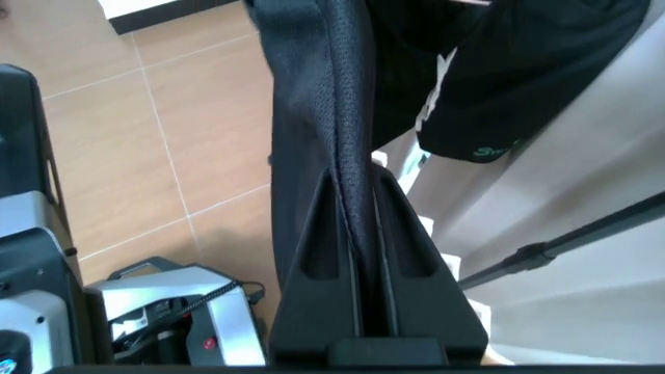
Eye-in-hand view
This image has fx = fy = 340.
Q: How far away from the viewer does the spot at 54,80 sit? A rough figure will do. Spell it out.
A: one hundred forty-four centimetres
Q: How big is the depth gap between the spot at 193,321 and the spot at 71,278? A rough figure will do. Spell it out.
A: fifty-one centimetres
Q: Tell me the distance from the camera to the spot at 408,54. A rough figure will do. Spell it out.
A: forty-two centimetres
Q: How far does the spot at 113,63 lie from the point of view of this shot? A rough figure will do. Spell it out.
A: one hundred forty-nine centimetres
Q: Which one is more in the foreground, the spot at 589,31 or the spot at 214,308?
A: the spot at 589,31
